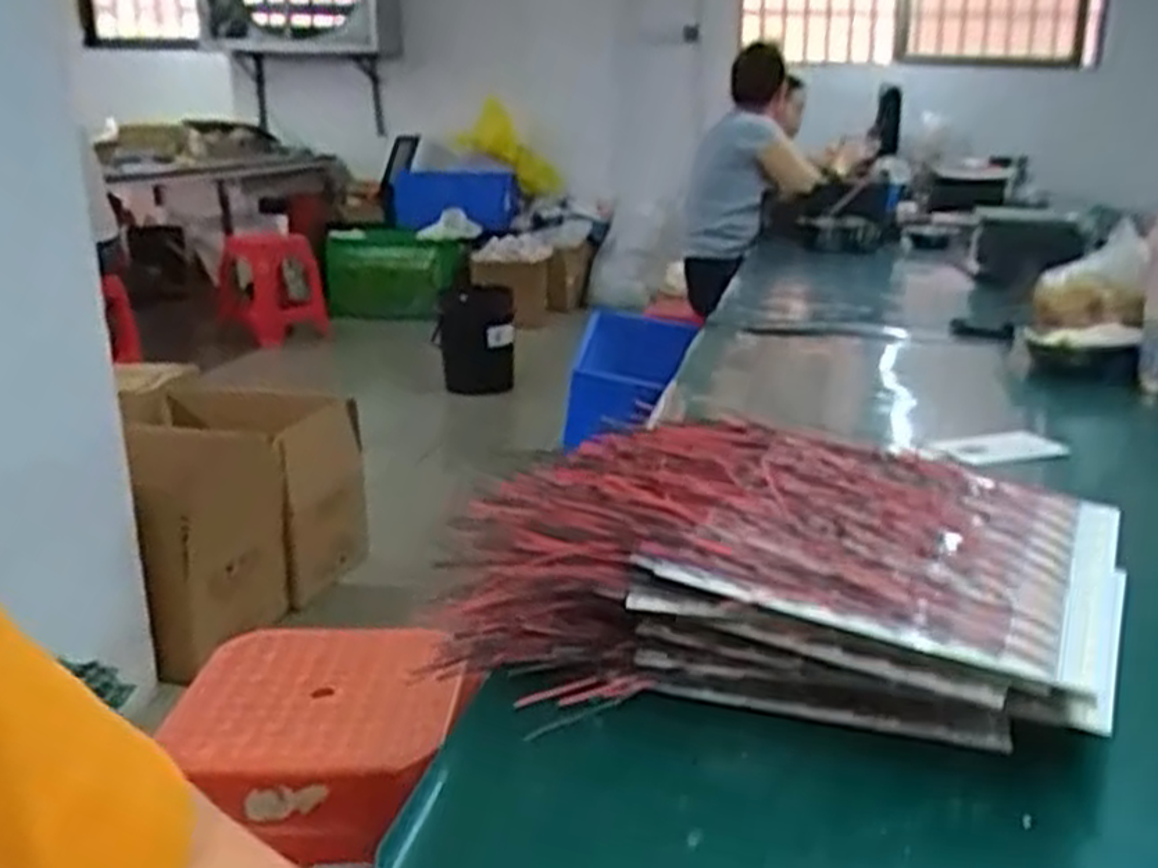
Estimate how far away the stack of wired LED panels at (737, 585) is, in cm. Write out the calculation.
Edges: (449, 559), (1122, 624)
Real size ≈ 39.4 cm
Apparent size = √((1122 - 449)² + (624 - 559)²) = 676 px
Focal length ≈ 1080 px
Depth = focal length · real size / apparent size = 1080 · 39.4 / 676 = 62.9 cm
